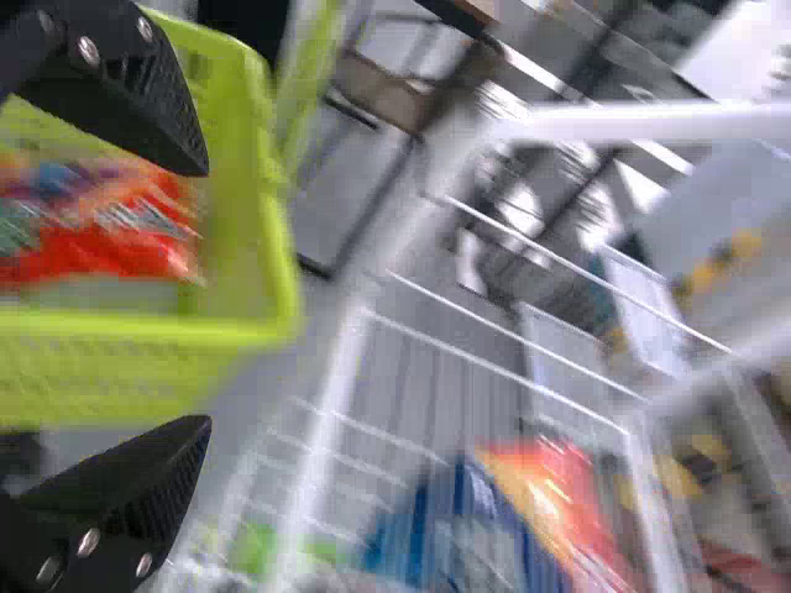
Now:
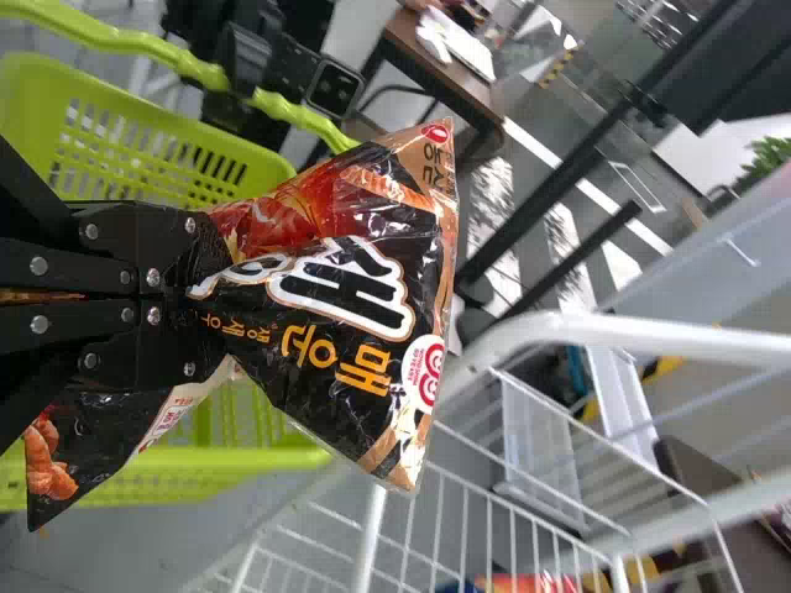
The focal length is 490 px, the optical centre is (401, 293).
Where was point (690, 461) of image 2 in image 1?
hidden
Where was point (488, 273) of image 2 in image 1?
[503, 209]
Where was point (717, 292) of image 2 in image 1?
[747, 194]
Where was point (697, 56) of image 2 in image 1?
out of view
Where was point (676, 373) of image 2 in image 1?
[707, 285]
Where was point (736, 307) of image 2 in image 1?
[768, 207]
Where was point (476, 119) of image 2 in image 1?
[464, 23]
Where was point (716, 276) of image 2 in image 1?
[744, 177]
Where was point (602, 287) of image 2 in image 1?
[625, 214]
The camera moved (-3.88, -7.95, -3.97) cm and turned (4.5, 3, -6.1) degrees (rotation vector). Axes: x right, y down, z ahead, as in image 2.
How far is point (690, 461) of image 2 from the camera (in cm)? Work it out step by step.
Match in image 1: hidden, so can't triangulate
Depth by eye ~ 105.5 cm
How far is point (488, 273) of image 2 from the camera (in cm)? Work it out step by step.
Match in image 1: (503, 209)
Lens distortion: small
With the camera's turn undone = (503, 209) rotated by (-4.5, -3, 6.1) degrees = (482, 258)
Disparity in y = 258 - 273 = -15 px
Pixels from centre = 258 - 293 = -35 px
Depth = (focal length * move down - pixels from centre * move ahead) / disparity = (490 * (-7.95) - (-35) * (-3.97)) / (-15) = (-3895.5 - 138.95) / (-15) = -4034.45 / (-15) = 269.0 cm
